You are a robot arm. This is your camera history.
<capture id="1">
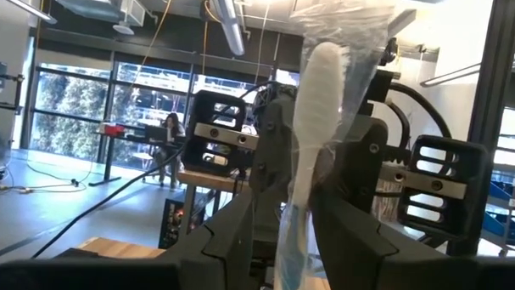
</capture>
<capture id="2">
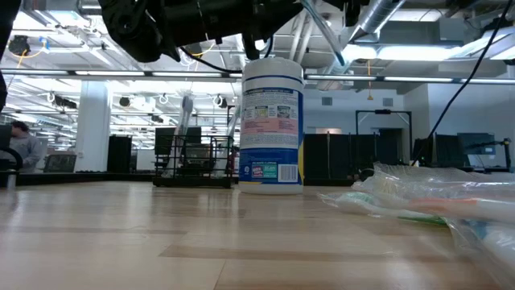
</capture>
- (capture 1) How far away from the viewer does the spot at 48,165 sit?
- Looks like 4.34 metres.
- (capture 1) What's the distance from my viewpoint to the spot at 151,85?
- The depth is 4.56 metres.
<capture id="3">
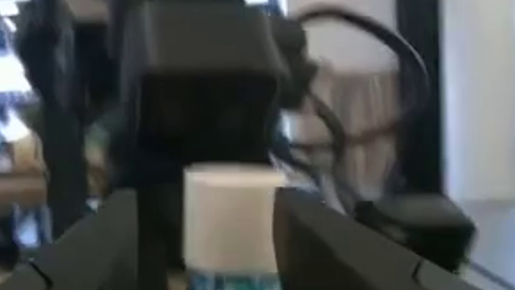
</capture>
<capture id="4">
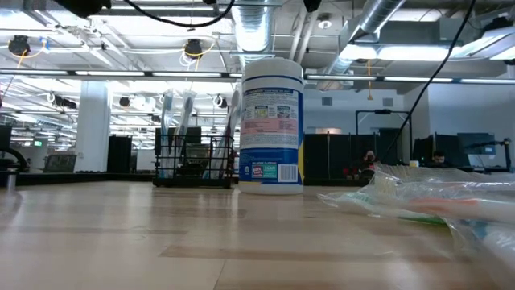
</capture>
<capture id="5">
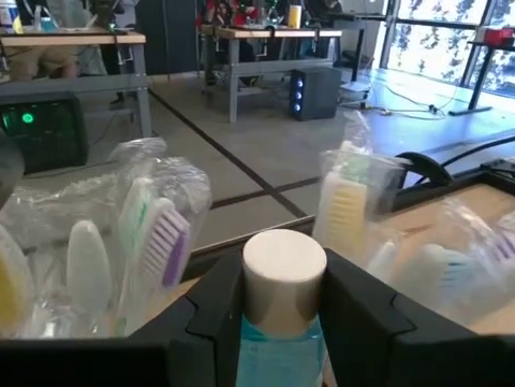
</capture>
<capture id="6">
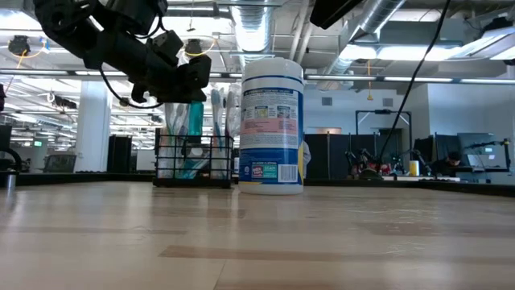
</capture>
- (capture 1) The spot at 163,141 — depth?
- The camera is 3.91 metres from the spot at 163,141.
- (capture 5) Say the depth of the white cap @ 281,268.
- Estimated at 0.09 metres.
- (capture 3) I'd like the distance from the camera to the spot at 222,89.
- The camera is 0.17 metres from the spot at 222,89.
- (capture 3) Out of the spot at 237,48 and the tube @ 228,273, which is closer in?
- The tube @ 228,273 is the nearer one.
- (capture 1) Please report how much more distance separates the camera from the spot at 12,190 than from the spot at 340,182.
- 3.14 metres more distance.
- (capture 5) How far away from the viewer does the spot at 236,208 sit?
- Estimated at 2.18 metres.
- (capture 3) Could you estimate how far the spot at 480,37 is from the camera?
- Maybe 4.00 metres.
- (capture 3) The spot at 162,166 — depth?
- Close to 0.19 metres.
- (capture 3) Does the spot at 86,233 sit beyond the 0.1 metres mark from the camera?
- no
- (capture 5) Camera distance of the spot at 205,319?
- Roughly 0.06 metres from the viewpoint.
